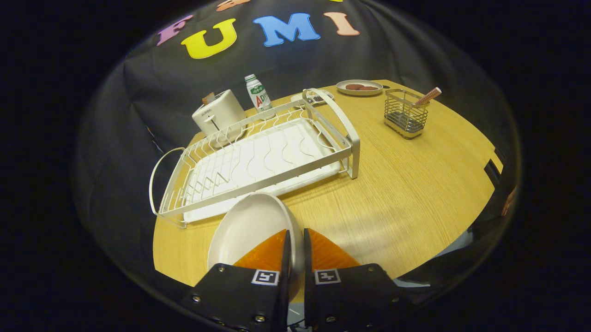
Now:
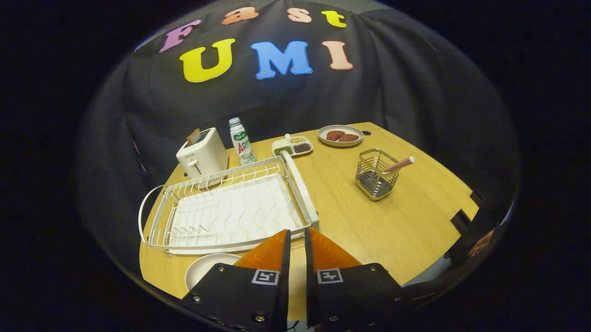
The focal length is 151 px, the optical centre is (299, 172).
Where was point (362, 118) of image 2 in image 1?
[378, 77]
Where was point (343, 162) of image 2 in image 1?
[368, 107]
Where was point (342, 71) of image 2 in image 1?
[350, 37]
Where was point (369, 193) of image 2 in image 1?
[401, 130]
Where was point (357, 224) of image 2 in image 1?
[395, 159]
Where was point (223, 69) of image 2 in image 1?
[229, 43]
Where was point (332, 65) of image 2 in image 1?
[339, 32]
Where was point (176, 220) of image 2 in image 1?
[193, 180]
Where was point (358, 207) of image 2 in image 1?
[393, 144]
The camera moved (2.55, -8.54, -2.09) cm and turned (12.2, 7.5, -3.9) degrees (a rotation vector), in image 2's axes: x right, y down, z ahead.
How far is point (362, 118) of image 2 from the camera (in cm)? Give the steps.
Match in image 1: (378, 77)
Lens distortion: too large to triangulate
Depth by eye ≈ 99.2 cm
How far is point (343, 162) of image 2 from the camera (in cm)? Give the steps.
Match in image 1: (368, 107)
Lens distortion: too large to triangulate
Depth by eye ≈ 48.3 cm
